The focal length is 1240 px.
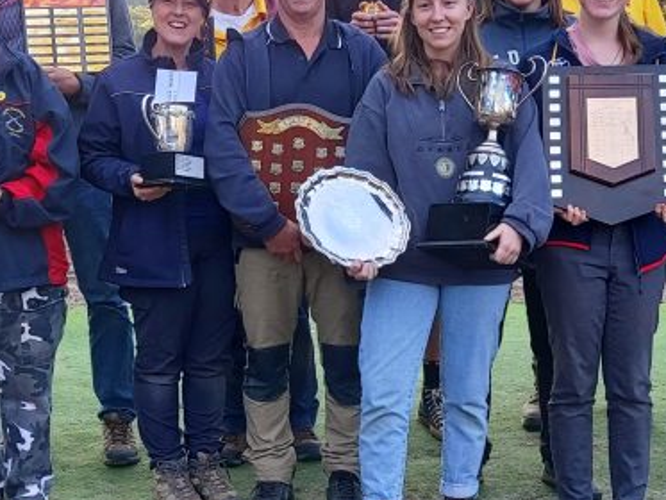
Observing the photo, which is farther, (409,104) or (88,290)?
(88,290)

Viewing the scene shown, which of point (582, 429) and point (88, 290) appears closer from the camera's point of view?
point (582, 429)

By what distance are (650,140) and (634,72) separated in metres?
0.23

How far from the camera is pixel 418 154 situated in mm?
4017

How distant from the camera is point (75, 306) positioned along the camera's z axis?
10758 millimetres

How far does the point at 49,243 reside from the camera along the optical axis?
441 cm

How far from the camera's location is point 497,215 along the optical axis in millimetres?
3946

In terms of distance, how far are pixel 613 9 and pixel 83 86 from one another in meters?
2.06

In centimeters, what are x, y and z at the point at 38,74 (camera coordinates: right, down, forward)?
(-102, -60, 436)

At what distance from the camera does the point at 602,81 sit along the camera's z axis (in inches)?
159

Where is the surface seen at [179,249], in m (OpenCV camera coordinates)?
(-0.55, 0.00, 4.49)

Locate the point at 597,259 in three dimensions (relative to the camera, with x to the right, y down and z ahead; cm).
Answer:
(85, 3, 401)

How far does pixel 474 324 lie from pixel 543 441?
125 centimetres

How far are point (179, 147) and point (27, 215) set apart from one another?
565 mm

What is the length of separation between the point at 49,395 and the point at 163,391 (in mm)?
416

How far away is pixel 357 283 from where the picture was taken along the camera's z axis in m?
4.44

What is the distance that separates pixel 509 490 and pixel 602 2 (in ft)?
6.48

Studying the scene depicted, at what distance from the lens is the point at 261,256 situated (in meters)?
4.46

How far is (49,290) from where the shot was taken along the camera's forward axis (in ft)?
14.6

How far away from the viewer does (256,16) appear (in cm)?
526
